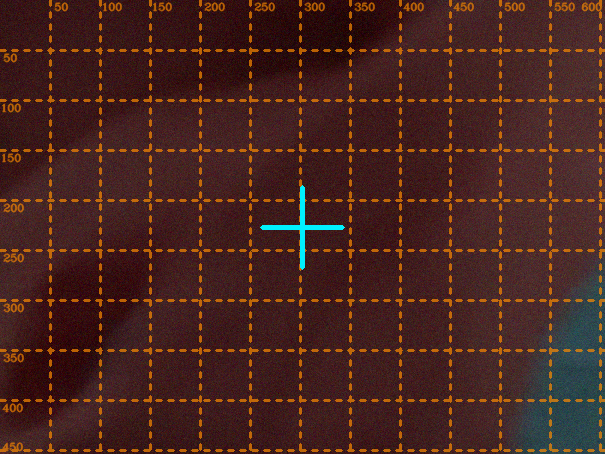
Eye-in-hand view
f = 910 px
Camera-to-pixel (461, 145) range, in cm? Looks like 11.6 cm.
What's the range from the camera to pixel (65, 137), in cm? It's about 11.9 cm away.
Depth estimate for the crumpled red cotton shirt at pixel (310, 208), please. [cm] It's roughly 11.6 cm from the lens.
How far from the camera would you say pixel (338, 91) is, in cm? It's 11.1 cm away.
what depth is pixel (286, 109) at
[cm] Somewhere near 11.3 cm.
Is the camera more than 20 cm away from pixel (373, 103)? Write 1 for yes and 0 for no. 0
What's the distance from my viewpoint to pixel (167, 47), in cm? It's roughly 11.6 cm from the lens.
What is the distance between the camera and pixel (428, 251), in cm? Roughly 12.2 cm.
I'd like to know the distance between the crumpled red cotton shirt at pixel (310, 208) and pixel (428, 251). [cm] Roughly 1.8 cm.
